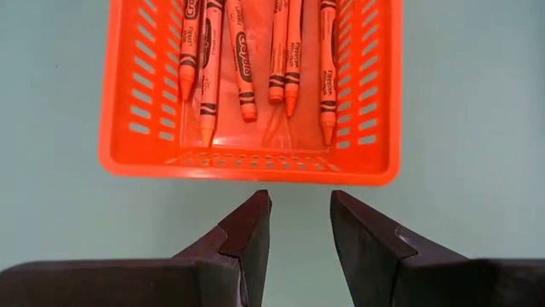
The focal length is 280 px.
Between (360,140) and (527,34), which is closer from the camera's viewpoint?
(360,140)

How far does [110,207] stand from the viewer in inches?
6.25

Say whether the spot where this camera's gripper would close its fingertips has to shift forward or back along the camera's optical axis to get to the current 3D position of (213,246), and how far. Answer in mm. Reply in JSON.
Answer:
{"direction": "back", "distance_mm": 45}

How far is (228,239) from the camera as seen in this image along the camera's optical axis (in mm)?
67

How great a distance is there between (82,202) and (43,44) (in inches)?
3.81

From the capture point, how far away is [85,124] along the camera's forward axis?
16.1cm

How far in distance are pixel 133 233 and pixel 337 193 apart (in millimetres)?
123

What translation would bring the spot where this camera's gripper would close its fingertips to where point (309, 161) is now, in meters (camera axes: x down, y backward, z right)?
(-0.016, -0.039, 0.008)

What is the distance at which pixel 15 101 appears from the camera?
160 mm

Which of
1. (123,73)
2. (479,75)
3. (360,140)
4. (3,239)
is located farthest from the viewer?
(479,75)

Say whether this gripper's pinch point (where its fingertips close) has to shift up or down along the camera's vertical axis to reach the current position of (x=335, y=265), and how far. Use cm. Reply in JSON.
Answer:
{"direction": "down", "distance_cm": 4.5}

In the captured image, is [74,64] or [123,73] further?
[74,64]

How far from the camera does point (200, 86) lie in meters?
0.16

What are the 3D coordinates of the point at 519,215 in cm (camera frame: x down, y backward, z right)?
(3.7, -16.9, 15.2)

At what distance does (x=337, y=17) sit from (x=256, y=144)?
93 millimetres

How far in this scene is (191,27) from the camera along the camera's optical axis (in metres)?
0.16

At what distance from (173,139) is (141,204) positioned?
43 millimetres

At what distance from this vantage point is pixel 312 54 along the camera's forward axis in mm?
167

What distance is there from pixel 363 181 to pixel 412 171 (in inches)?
3.06

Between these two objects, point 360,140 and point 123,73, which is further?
point 360,140

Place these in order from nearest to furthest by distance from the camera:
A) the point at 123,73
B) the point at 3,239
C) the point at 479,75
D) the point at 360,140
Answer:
the point at 123,73
the point at 360,140
the point at 3,239
the point at 479,75

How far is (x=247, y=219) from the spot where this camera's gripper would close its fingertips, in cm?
3.6

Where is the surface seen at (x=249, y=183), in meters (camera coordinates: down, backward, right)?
(0.016, -0.164, -0.015)

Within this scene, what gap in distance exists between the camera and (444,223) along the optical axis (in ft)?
0.55

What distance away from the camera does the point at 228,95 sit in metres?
0.16

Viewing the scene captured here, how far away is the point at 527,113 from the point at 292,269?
0.586 feet

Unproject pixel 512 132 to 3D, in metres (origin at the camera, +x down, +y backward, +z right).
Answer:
(-0.015, -0.173, 0.151)
